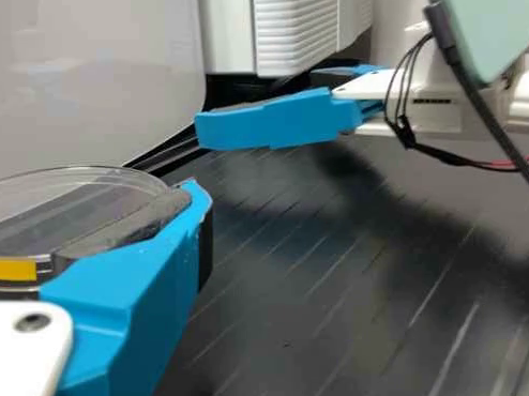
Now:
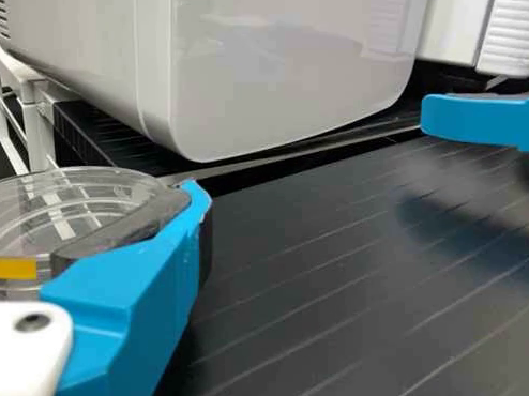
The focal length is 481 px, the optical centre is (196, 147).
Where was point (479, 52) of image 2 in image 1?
[256, 61]
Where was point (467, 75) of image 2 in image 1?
[253, 81]
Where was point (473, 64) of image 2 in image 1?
[255, 72]
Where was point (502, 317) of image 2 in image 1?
[238, 313]
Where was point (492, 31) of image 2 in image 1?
[260, 40]
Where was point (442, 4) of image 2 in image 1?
[217, 23]
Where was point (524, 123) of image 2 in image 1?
[269, 125]
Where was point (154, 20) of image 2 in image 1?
out of view
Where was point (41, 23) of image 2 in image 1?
out of view
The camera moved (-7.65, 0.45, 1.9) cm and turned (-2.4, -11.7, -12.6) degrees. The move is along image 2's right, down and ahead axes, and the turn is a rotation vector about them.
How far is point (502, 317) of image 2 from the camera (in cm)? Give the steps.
Match in image 1: (238, 313)
Lens distortion: small
With the camera's turn undone = (238, 313) rotated by (2.4, 11.7, 12.6) degrees = (302, 312)
Disparity in x = 302 − 502 = -200 px
Pixels from centre = 302 − 196 = 106 px
Depth = (focal length × move right − pixels from centre × move ahead) ÷ disparity = (481 × (-7.65) − 106 × 1.9) ÷ (-200) = (-3679.65 − 201.4) ÷ (-200) = -3881.05 ÷ (-200) = 19.4 cm
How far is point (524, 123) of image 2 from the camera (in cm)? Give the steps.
Match in image 1: (269, 125)
Lens distortion: small
With the camera's turn undone = (269, 125) rotated by (2.4, 11.7, 12.6) degrees = (379, 132)
Disparity in x = 379 − 524 = -145 px
Pixels from centre = 379 − 196 = 183 px
Depth = (focal length × move right − pixels from centre × move ahead) ÷ disparity = (481 × (-7.65) − 183 × 1.9) ÷ (-145) = (-3679.65 − 347.7) ÷ (-145) = -4027.35 ÷ (-145) = 27.8 cm
